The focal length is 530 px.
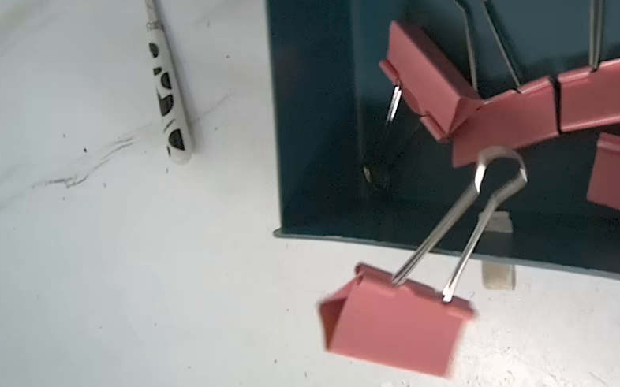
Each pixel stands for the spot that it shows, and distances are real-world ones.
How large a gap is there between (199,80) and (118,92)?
0.083m

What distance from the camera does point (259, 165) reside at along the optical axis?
0.342 m

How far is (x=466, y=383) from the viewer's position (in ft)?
0.872

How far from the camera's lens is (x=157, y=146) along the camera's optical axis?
1.325ft

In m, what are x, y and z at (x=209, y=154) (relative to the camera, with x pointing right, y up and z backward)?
(-0.059, 0.025, -0.371)

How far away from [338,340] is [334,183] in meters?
0.099

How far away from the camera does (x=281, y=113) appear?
24.2 centimetres

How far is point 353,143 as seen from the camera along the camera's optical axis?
0.928 feet

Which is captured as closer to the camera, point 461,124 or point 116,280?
point 461,124

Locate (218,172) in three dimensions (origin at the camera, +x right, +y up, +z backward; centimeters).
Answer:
(-5.2, 1.4, -36.7)

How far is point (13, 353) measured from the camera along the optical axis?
1.898 ft

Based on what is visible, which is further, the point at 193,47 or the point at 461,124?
the point at 193,47

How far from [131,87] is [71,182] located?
0.345ft

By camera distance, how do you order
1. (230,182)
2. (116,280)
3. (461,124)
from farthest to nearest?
(116,280)
(230,182)
(461,124)

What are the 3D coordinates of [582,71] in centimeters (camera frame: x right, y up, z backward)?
(11.2, 4.7, -19.8)

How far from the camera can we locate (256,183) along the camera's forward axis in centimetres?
34.7

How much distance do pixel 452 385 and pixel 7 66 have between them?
0.436 m

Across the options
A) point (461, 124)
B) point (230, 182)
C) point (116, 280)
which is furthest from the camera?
point (116, 280)

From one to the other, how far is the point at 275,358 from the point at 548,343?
0.179 metres

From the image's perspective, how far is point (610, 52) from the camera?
192mm

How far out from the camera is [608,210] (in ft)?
0.666

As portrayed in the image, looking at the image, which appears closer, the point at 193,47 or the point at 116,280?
the point at 193,47

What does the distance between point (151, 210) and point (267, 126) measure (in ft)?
0.409
